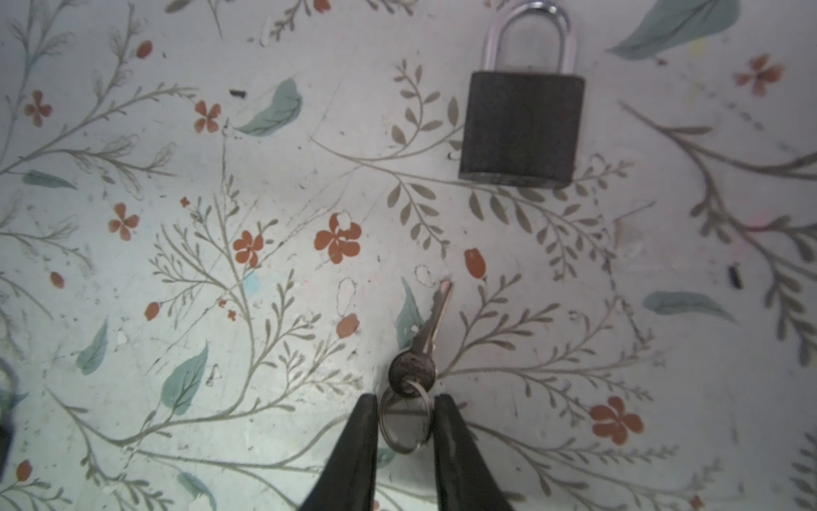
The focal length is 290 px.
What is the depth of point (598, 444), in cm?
9.0
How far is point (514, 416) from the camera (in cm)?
9.4
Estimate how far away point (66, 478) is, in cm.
12.5
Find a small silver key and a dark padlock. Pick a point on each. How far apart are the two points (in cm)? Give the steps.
Small silver key: pixel (435, 318), depth ~ 9.7 cm
Dark padlock: pixel (521, 128), depth ~ 8.0 cm
Gap across the image ~ 5.8 cm
Depth gap = 9.7 - 8.0 = 1.7 cm
Distance = sqrt(gap across the image**2 + depth gap**2) = sqrt(5.8**2 + 1.7**2) = 6.0 cm
